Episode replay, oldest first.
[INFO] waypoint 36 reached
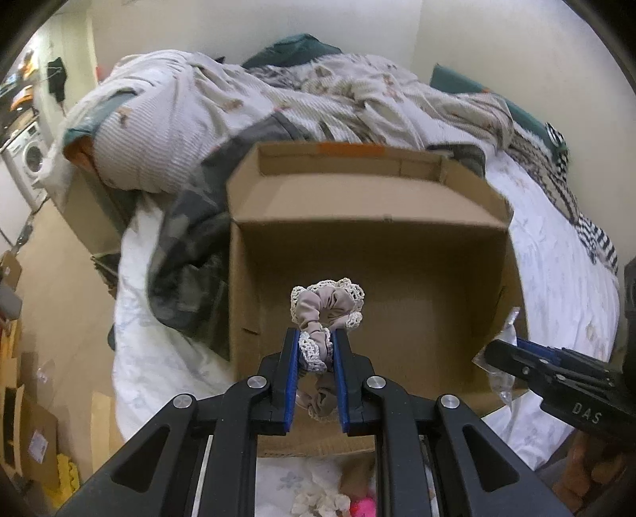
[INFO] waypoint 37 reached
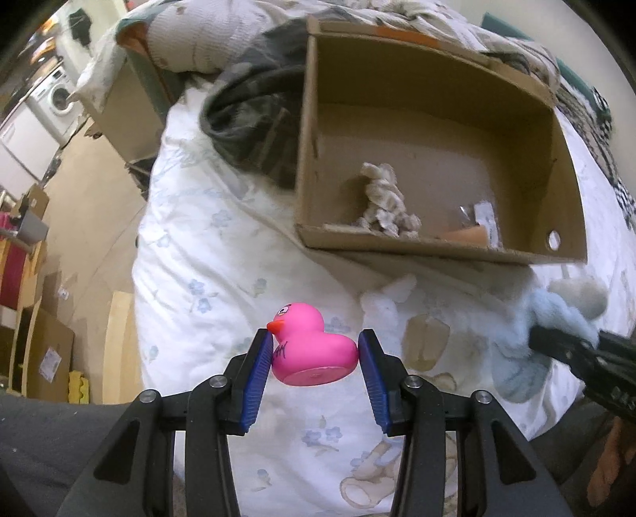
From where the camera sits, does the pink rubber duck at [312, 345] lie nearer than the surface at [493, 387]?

yes

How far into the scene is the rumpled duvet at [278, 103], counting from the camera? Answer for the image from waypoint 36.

503 mm

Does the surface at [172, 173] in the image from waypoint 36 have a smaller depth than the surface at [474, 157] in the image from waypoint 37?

no

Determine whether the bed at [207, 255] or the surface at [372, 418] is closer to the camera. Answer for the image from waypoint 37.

the surface at [372, 418]

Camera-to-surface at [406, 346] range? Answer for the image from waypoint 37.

191 mm

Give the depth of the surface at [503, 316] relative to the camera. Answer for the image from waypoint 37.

197 mm

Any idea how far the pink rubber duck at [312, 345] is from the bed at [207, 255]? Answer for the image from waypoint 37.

158 mm

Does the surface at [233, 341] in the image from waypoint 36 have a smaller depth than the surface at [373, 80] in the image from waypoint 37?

yes

